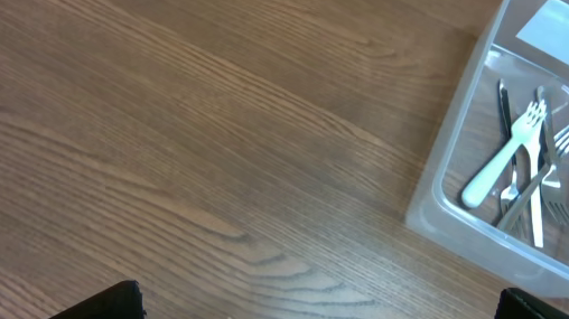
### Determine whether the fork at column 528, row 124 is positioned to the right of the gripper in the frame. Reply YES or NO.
YES

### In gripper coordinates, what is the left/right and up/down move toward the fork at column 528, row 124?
0.240 meters right, 0.064 meters down

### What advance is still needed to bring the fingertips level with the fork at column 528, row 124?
around 0.333 meters

